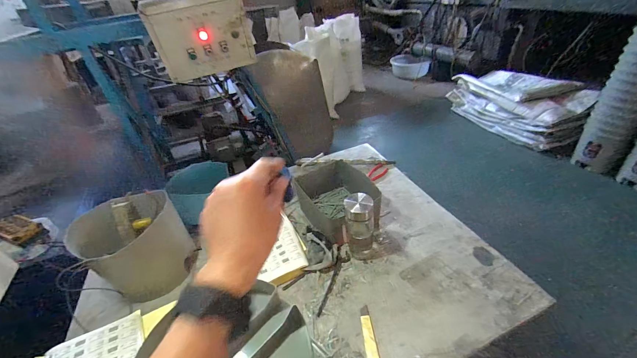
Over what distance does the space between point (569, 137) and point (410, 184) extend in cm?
176.9

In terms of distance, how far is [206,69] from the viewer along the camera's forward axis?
4.443ft

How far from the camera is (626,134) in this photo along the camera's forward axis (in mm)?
1650

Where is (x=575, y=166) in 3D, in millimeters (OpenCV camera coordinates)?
(1799, -89, 1940)

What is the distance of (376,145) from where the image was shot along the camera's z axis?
284.4cm

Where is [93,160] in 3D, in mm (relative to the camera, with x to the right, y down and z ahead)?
(-1257, -102, 1549)

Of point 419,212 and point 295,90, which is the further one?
point 295,90

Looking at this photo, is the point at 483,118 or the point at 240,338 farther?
the point at 483,118

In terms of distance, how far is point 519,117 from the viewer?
2192 millimetres

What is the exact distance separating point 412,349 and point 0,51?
2.066m

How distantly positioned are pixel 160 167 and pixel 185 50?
979mm

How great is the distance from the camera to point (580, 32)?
188.8cm

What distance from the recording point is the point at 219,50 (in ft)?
4.266

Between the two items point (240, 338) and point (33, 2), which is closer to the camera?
point (240, 338)

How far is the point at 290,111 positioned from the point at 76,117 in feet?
4.161

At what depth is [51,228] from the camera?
35.15 inches

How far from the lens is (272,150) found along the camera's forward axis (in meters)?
1.897

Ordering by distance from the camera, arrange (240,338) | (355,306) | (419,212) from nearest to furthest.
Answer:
(240,338), (355,306), (419,212)

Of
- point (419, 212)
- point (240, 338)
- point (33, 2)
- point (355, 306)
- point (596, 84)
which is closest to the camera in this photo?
point (240, 338)

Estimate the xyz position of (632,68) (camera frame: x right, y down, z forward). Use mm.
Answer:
(1720, -609, 1518)

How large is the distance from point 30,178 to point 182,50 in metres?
1.007

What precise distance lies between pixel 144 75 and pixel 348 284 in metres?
2.253

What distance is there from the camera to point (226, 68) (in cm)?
137.0
